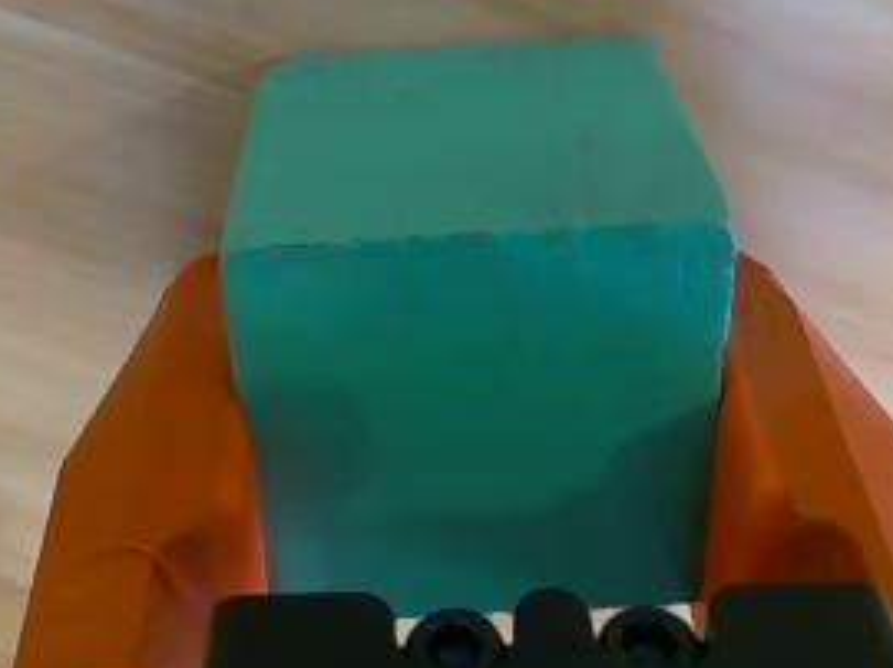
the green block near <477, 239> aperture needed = 4.2 cm
